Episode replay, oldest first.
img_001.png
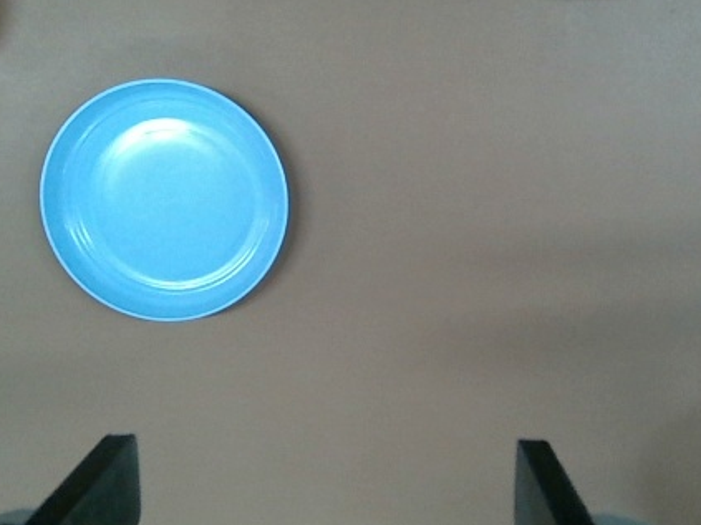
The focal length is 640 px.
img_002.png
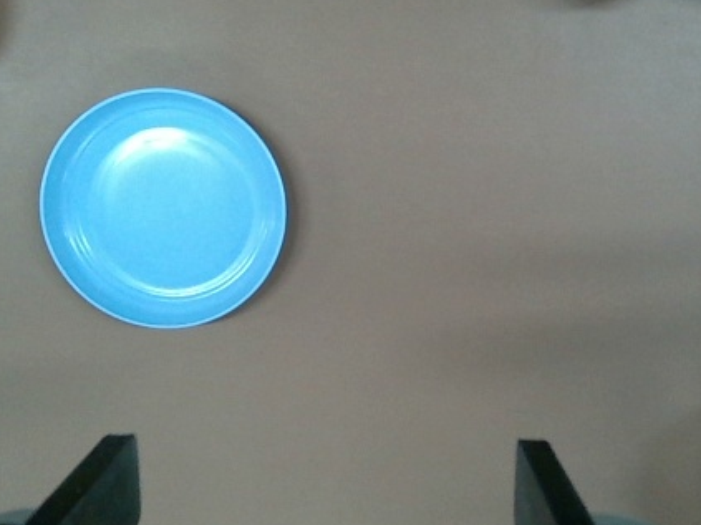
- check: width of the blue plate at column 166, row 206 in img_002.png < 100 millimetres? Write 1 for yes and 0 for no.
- 0
